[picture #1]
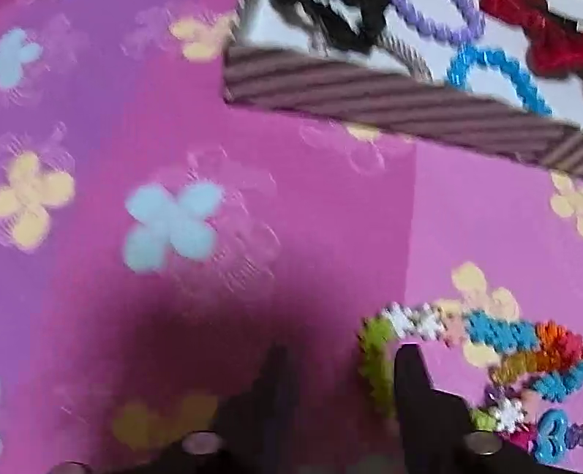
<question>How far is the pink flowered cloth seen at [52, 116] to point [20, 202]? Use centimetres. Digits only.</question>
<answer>4.3</answer>
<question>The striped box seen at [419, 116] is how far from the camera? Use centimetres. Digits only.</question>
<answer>18.0</answer>
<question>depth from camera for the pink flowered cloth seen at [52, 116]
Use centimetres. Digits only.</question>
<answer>17.6</answer>
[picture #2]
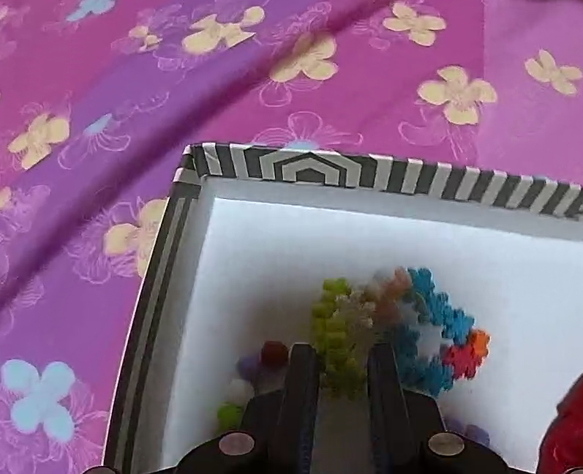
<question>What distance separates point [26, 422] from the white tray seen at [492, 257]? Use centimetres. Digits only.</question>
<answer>20.3</answer>
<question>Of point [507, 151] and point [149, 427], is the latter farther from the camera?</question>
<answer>no</answer>
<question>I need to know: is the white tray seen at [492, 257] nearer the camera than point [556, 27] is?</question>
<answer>yes</answer>
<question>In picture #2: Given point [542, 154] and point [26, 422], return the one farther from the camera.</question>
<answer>point [542, 154]</answer>
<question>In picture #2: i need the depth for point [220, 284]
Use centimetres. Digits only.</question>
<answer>17.0</answer>
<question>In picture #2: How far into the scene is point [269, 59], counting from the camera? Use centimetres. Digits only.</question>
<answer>21.1</answer>
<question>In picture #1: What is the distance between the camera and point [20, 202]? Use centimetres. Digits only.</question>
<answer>15.9</answer>
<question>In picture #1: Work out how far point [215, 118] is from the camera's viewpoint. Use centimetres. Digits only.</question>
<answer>18.6</answer>
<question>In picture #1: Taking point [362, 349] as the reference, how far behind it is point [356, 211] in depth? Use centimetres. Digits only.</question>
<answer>2.3</answer>
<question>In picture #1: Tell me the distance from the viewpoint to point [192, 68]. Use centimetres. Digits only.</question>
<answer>19.6</answer>
